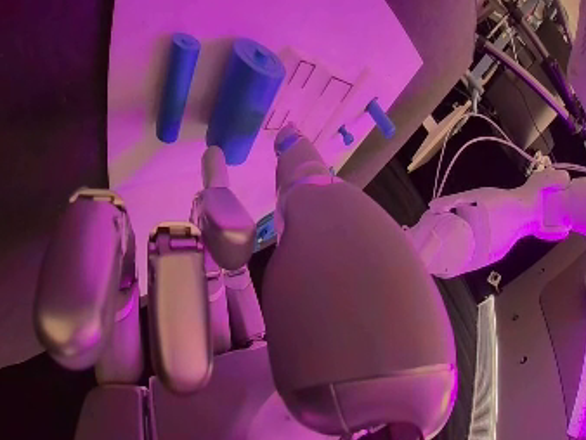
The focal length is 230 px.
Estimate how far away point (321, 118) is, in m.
0.209
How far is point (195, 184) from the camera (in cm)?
20.1
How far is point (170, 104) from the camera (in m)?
0.110
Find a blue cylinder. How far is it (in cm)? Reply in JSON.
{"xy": [252, 80], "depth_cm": 11.0}
